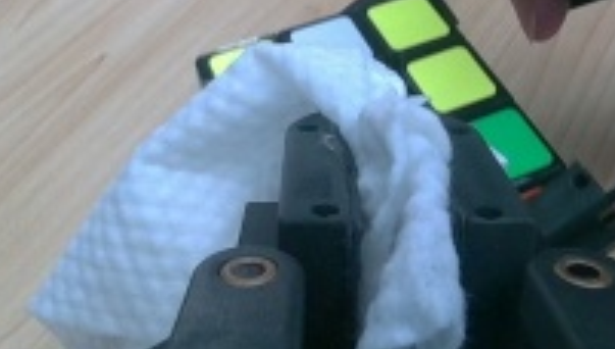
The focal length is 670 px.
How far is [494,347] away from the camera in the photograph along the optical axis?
78 mm

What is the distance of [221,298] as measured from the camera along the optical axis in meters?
0.068

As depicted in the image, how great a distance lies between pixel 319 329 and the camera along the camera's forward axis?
0.080 meters

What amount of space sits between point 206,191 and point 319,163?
37 mm

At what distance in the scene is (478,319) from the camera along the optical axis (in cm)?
7.8

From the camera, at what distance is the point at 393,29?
145 millimetres

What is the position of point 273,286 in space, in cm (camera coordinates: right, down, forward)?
(-0.3, 1.1, 6.9)

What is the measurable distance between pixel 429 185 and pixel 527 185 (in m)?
0.049

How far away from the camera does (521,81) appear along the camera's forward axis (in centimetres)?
26.8

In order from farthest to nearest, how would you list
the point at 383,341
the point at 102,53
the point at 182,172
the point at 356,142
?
the point at 102,53 → the point at 182,172 → the point at 356,142 → the point at 383,341

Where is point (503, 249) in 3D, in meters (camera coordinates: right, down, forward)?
(0.022, 0.009, 0.076)

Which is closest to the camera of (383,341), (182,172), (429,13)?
(383,341)

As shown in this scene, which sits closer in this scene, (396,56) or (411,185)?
(411,185)

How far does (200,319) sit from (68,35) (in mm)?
261

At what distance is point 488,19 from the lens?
0.290m

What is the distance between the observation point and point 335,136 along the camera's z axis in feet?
0.321

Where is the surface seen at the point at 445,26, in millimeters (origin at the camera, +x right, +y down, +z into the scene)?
(30, -32, 143)

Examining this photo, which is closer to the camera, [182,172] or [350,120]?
[350,120]

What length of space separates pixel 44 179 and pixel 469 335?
0.208 metres

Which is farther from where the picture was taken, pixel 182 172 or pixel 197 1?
pixel 197 1

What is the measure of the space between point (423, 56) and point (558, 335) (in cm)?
8.7

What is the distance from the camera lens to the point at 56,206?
0.794ft

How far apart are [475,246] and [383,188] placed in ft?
0.053
